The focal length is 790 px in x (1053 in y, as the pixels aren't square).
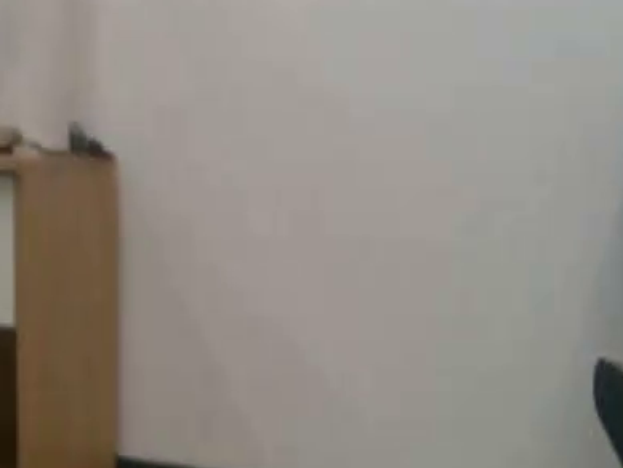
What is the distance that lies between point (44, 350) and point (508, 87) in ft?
2.39

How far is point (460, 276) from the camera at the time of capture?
4.055 ft

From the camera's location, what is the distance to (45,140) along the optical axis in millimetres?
1322

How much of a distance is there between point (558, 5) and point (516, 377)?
0.41 metres

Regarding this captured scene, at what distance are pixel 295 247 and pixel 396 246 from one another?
0.16 metres

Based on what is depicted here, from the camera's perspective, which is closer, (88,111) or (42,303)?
(42,303)

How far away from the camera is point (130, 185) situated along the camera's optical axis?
1.30 meters

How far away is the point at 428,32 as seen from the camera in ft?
4.02

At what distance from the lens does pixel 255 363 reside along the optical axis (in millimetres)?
1291

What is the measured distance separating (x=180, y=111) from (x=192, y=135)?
0.04 m

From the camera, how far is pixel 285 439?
1.29 m

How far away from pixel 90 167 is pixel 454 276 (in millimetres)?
567

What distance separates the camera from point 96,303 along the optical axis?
1.21 metres

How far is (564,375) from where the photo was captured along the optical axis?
4.009ft

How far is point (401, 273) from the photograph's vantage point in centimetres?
124.9

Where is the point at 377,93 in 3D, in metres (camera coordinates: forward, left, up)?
(1.241, -0.095, 0.158)

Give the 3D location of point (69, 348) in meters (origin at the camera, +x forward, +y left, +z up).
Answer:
(1.122, 0.357, -0.126)

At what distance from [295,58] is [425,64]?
19.7 cm

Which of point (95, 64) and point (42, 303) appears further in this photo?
point (95, 64)

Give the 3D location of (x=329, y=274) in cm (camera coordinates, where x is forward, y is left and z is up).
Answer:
(126.5, -2.4, -5.0)
